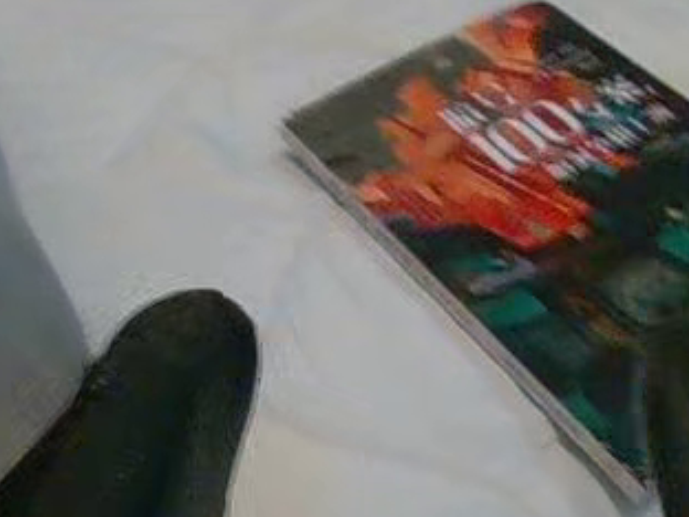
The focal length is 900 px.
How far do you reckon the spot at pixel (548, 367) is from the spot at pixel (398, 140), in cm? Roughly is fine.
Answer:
12 cm.
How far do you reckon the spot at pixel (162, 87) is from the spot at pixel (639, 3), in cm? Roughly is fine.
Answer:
24 cm.
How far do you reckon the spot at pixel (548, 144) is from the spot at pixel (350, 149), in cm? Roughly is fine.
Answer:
8 cm.
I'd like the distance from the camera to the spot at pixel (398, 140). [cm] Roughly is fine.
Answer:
36 cm.
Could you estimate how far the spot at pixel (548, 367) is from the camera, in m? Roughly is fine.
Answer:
0.28 m.
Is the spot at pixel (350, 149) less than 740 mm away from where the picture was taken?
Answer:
Yes.
